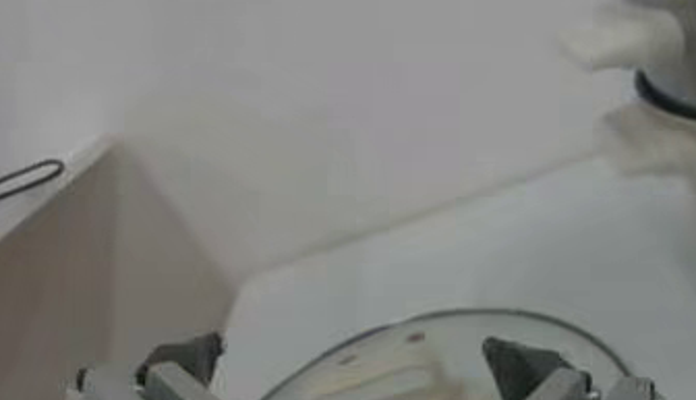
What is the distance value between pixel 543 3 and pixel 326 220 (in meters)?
0.302

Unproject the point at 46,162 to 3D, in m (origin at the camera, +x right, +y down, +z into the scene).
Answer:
(-0.266, -0.033, 0.592)

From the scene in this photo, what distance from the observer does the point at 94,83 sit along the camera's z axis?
2.236ft

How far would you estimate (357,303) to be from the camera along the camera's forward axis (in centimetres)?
59.7

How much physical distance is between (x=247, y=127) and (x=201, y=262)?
0.545ft

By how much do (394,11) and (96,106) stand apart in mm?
318

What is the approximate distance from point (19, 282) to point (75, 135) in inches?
7.91

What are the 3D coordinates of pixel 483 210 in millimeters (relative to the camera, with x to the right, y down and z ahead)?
(130, 9, 660)

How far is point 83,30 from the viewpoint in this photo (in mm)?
661

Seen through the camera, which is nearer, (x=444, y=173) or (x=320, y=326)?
(x=320, y=326)

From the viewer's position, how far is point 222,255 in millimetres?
746

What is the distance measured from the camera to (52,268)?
2.514 ft

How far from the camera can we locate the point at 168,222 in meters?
0.736

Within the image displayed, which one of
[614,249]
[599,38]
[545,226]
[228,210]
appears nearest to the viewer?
[599,38]

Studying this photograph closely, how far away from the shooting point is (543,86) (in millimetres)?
650

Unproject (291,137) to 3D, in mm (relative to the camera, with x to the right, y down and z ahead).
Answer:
(-58, -63, 688)

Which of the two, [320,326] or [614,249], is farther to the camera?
[320,326]

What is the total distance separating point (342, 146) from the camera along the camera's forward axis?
2.258 ft

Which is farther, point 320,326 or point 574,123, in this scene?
point 574,123

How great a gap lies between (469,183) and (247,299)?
254mm

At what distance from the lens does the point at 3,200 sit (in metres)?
0.544

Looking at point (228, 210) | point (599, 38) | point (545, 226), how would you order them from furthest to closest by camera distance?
point (228, 210)
point (545, 226)
point (599, 38)

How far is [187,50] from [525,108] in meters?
0.334
